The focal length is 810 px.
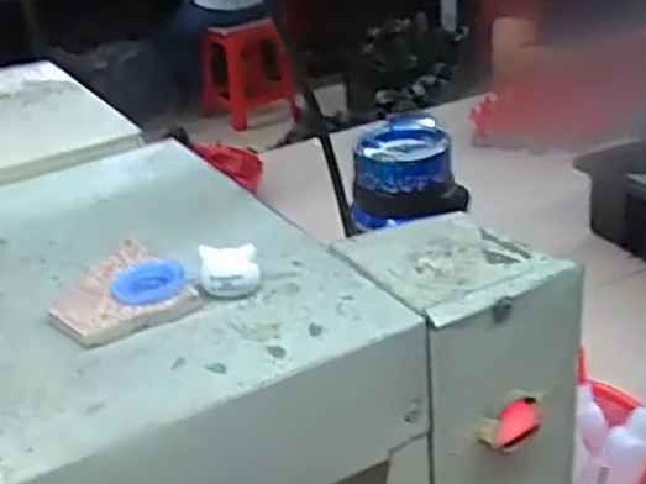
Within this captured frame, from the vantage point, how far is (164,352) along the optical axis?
0.316 meters

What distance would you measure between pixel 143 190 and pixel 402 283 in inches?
7.31

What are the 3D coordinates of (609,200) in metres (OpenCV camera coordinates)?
(0.303, -0.044, 0.873)

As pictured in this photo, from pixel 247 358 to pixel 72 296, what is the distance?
89 mm

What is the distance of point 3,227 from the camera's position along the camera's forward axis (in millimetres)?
439

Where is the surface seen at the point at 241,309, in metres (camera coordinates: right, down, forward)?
(-0.035, 0.029, 0.341)

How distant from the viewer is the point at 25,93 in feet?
2.256

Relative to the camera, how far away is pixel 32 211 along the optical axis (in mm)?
458

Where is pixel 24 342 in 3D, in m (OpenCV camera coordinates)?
(-0.124, 0.042, 0.329)

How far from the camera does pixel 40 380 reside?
0.303m

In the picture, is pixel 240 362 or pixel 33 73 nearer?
pixel 240 362

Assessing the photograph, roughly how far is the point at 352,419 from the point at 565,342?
0.109 m

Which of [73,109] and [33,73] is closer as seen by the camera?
[73,109]

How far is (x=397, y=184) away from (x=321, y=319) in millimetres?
227

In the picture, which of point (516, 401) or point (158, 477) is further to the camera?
point (516, 401)

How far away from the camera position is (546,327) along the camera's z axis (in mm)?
359

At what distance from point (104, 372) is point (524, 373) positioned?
0.182 meters

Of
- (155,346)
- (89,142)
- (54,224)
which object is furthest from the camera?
(89,142)

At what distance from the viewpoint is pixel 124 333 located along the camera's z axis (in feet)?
1.062

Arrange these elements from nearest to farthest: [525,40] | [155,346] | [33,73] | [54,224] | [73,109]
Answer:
[155,346]
[54,224]
[73,109]
[33,73]
[525,40]

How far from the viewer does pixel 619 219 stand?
2.898ft

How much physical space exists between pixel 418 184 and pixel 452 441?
0.720 feet

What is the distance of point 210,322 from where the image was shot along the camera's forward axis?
0.330m
